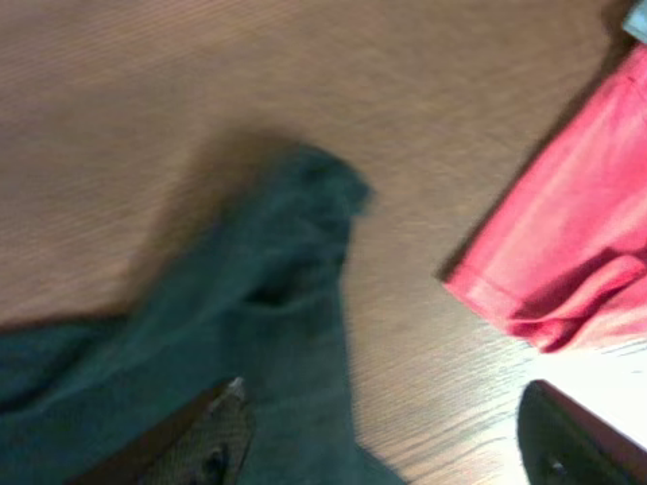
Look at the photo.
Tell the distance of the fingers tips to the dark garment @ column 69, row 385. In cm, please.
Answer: 21.5 cm
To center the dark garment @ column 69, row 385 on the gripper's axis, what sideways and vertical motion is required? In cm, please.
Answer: left 16.5 cm, down 9.3 cm
